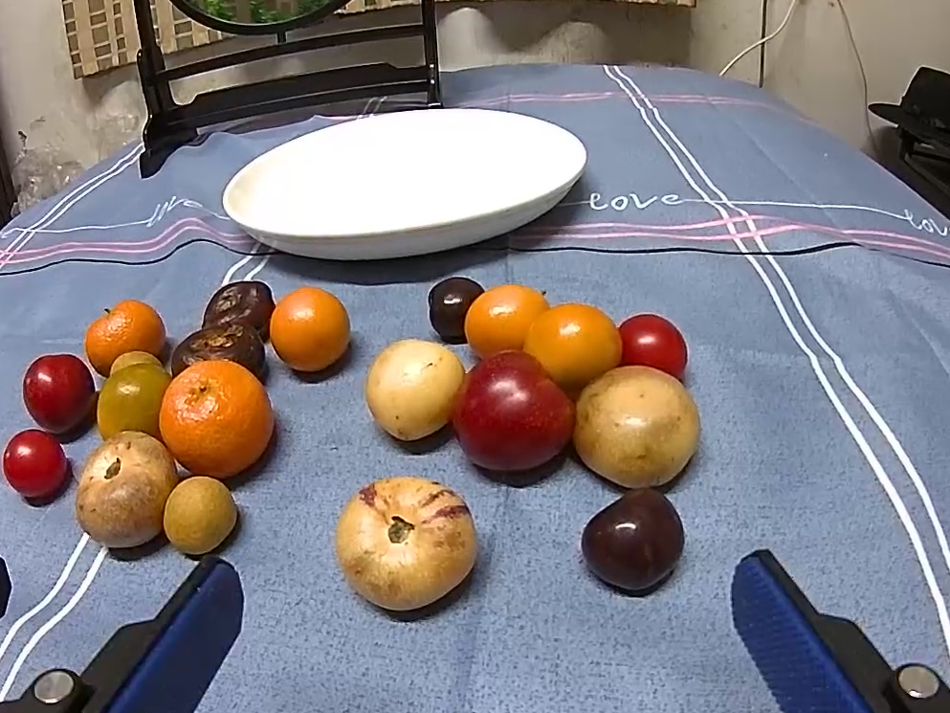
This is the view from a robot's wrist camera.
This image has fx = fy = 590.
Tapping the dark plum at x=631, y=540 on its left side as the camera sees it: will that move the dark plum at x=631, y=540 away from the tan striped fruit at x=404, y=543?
yes
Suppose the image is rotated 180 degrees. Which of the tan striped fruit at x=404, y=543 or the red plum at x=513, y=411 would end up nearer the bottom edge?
the red plum
